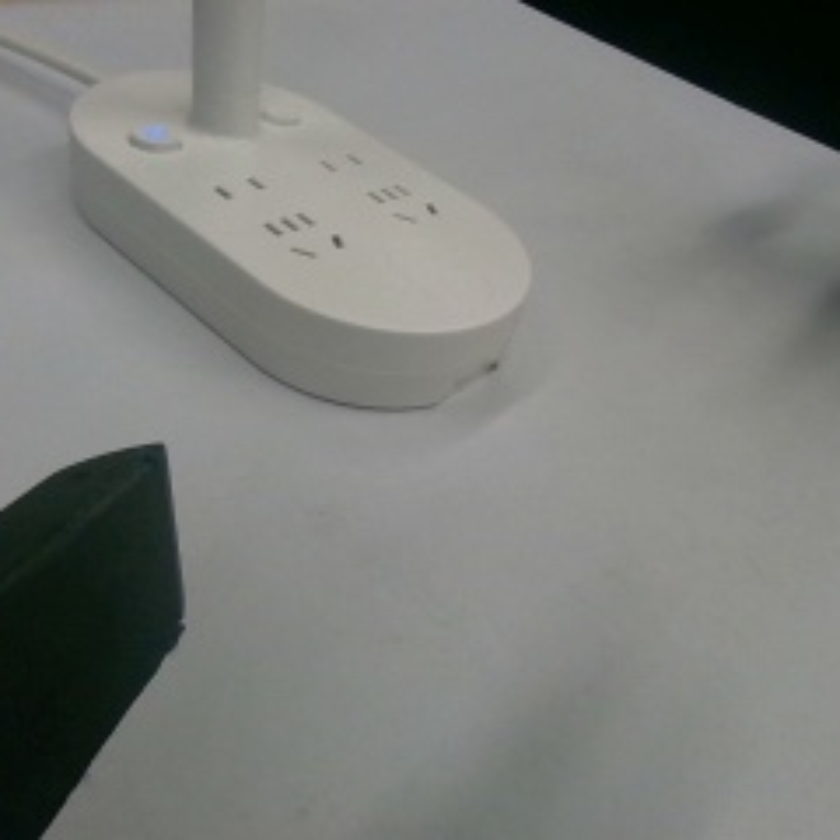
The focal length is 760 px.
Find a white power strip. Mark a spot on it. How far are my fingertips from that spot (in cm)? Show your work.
Where the fingertips would meet: at (537, 471), depth ≈ 11.4 cm
White power strip: at (341, 264), depth ≈ 22.3 cm
Forward = object depth - fingertip depth = 22.3 - 11.4 = 10.9 cm
Right of the fingertips ≈ -4.8 cm
Down from the fingertips ≈ -5.3 cm
Total distance = √(forward² + right² + down²) = √(10.9² + (-4.8)² + (-5.3)²) = 13.0 cm
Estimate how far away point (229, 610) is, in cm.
16.9
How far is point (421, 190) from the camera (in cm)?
27.1
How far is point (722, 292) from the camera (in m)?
0.34
